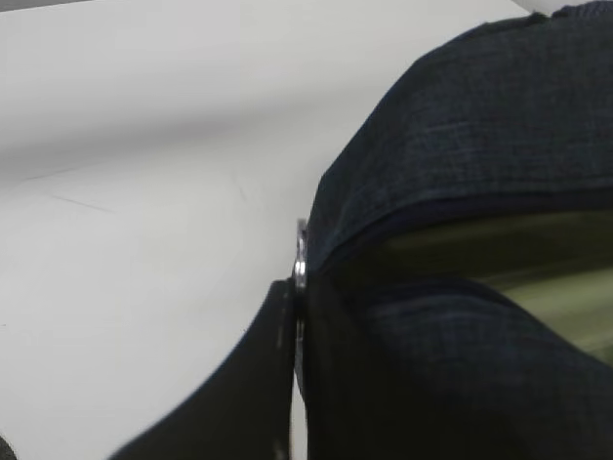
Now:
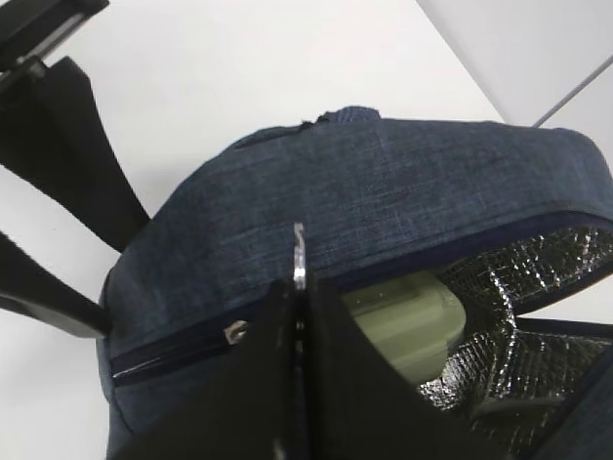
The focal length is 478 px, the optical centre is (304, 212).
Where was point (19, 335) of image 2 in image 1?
[213, 358]
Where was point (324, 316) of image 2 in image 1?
on the gripper
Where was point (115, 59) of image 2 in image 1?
[263, 106]
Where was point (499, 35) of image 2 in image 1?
out of view
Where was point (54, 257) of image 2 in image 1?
[235, 281]
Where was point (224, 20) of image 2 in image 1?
[353, 61]
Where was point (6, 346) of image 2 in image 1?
[202, 369]
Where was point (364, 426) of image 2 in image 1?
on the gripper
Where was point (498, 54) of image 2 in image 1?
out of view
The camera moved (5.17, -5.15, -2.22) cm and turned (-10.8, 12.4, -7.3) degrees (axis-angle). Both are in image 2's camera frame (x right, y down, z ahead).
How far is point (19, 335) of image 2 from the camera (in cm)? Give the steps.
Match in image 1: (213, 358)
Lens distortion: small
With the camera's turn undone = (213, 358) rotated by (10.8, -12.4, 7.3) degrees = (92, 251)
Parallax in y = 251 - 335 = -84 px
Pixels from centre = 251 - 212 = 39 px
Depth = (focal length · move down - pixels from centre · move ahead) / parallax = (478 · (-5.15) - 39 · (-2.22)) / (-84) = (-2461.7 - (-86.58)) / (-84) = -2375.12 / (-84) = 28.3 cm
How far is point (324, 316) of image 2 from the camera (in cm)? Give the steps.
Match in image 1: it moves with the camera, so can't triangulate
Depth ≈ 9.6 cm
